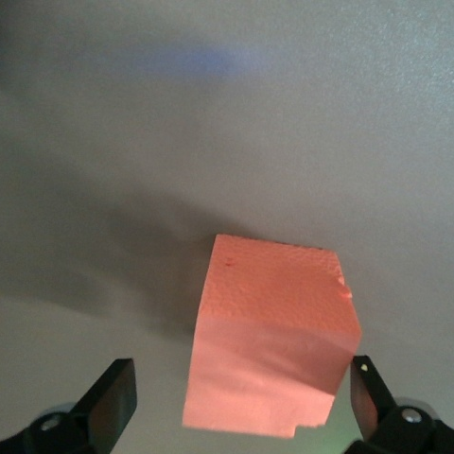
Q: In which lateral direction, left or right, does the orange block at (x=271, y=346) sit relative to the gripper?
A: right
